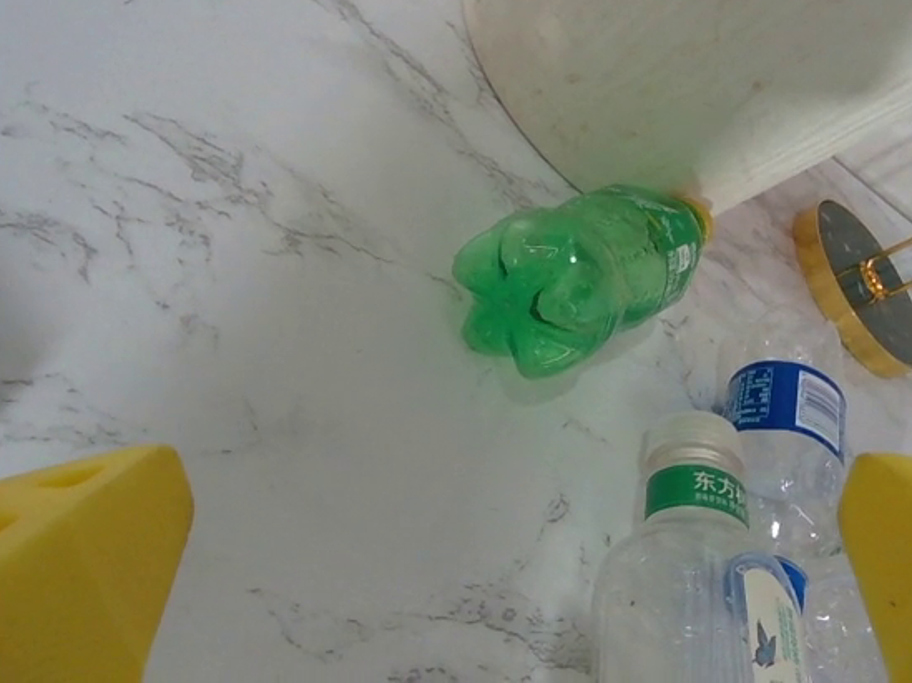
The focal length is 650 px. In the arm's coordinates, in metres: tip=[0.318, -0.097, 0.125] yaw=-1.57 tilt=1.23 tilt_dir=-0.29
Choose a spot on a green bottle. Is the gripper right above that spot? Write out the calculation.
Green bottle: pixel (585, 276)
Spot straight below the gripper: (242, 588)
Error right in the image ≈ 0.076 m
Error up in the image ≈ 0.103 m
Image right, in the arm's axes = (cos(yaw), sin(yaw)) = (cos(-1.57), sin(-1.57)) = (0.001, -1.000)
Image up, in the arm's axes = (-sin(yaw), cos(yaw)) = (1.000, 0.001)
Move = error right * image right + error up * image up = 0.076 * (0.001, -1.000) + 0.103 * (1.000, 0.001) = (0.103, -0.076) m
Target = tip + move = (0.318, -0.097) + (0.103, -0.076) = (0.421, -0.173) m
Length of the move = sqrt(0.103^2 + (-0.076)^2) = 0.128 m
Lined up (within 0.02 m)? 0.128 >= 0.02, so no
